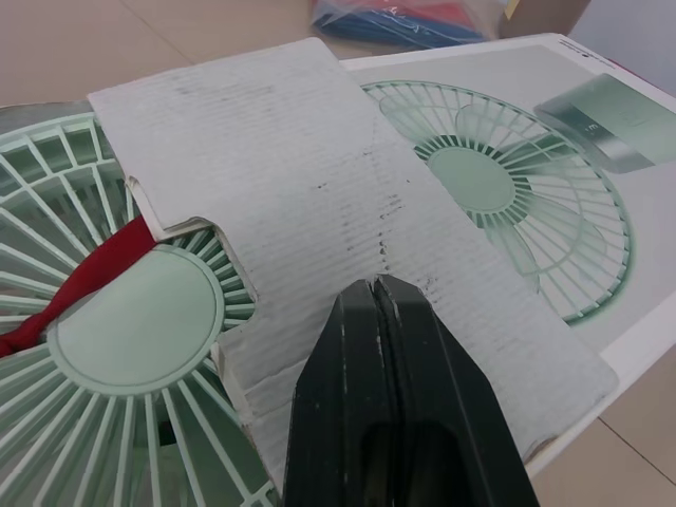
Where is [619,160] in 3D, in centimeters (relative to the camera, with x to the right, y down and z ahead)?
(10.5, -3.5, 15.4)

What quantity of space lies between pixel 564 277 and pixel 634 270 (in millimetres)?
25

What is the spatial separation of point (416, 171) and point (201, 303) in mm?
71

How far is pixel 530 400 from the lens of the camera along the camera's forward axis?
0.298 feet

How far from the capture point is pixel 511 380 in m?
0.093

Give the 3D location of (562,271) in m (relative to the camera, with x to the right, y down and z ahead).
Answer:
(0.064, 0.005, 0.118)

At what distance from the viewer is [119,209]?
0.373 feet

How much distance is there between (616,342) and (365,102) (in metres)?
0.101

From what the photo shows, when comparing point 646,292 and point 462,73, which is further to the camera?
point 462,73

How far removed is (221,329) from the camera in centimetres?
9.6

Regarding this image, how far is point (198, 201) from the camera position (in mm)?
106

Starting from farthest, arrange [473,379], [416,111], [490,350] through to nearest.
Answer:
[416,111], [490,350], [473,379]

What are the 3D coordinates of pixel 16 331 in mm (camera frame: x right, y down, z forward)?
(-73, 17, 92)

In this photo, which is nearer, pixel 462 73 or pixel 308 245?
pixel 308 245

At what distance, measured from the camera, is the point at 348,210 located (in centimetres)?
11.2

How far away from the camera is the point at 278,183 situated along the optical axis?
11.3 centimetres

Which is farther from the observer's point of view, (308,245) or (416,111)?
(416,111)

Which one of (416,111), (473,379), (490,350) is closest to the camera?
(473,379)

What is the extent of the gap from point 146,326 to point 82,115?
0.226 ft

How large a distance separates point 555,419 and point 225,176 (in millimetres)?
99

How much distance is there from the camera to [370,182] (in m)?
0.119

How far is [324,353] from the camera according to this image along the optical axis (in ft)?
0.243

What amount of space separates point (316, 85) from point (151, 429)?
0.359ft
